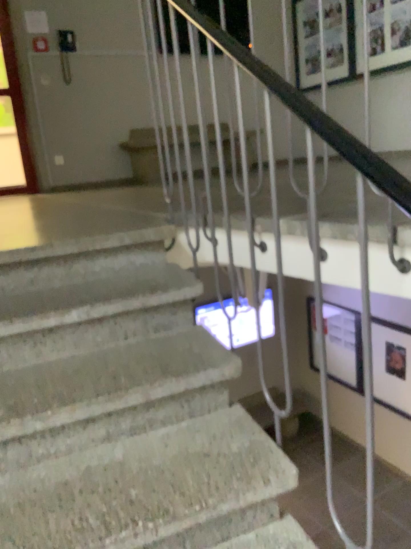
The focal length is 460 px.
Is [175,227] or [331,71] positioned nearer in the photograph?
[331,71]

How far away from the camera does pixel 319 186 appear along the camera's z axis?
2.12 m

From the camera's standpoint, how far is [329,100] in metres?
1.33

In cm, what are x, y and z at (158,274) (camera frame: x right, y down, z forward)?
(-16, 2, 165)

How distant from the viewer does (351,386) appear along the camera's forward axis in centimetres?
89

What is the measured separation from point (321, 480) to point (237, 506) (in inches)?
9.0

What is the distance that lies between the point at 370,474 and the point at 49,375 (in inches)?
35.4

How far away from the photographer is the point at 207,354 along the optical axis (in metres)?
1.41

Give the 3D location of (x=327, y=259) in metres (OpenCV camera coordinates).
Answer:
(0.37, -0.03, 1.41)

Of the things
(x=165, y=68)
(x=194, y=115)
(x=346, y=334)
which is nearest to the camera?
(x=346, y=334)

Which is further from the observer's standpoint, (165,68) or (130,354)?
(165,68)

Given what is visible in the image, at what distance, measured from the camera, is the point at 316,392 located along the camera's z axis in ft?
3.63

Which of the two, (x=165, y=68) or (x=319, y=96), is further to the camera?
(x=165, y=68)

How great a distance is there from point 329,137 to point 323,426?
599 mm

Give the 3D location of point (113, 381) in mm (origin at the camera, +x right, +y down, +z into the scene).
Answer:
(-251, 311, 1276)

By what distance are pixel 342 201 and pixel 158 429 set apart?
134 cm

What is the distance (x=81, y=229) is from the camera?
2008mm

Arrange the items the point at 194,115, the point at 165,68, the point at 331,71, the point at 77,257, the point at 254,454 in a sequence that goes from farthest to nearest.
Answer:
the point at 77,257
the point at 165,68
the point at 194,115
the point at 331,71
the point at 254,454

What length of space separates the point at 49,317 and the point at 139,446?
0.49 m

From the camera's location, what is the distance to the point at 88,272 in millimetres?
1722

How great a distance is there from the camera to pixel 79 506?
1047 millimetres

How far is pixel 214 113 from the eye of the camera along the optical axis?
1.24 metres

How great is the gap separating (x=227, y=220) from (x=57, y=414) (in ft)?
2.85
